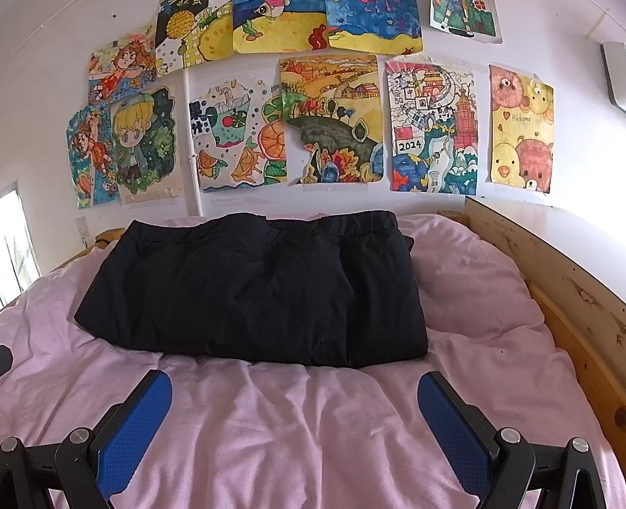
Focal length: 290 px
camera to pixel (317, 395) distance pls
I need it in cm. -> approximately 29.7 centimetres
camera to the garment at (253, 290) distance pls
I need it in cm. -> approximately 38.5 centimetres
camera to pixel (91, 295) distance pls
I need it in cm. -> approximately 38.6 centimetres
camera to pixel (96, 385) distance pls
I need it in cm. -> approximately 28.7 centimetres
